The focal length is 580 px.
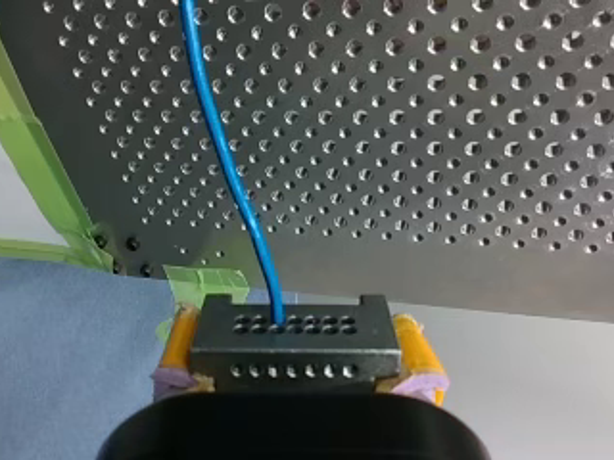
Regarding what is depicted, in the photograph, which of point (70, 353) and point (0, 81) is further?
point (70, 353)

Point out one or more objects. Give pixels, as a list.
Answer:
- blue cable (229,173)
- black connector (292,351)

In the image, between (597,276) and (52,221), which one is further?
(52,221)

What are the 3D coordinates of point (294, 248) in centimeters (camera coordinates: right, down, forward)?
(-0.9, 1.3, 40.8)

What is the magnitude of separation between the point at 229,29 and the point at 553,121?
17.1 centimetres

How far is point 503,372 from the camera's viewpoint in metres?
0.689

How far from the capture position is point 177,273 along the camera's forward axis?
0.455m

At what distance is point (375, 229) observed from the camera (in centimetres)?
37.7

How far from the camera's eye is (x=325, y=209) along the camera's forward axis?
38.0 centimetres

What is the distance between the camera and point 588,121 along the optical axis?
293mm

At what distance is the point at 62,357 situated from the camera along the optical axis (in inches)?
24.37

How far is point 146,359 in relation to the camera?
60.3 centimetres

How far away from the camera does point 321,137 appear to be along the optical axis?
336 mm

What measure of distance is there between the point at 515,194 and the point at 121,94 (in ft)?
0.779

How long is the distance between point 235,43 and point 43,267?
403 mm

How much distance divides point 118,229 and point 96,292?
0.187 m

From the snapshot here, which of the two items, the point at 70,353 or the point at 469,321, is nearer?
the point at 70,353

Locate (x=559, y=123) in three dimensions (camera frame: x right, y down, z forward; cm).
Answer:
(12.7, -5.3, 29.7)
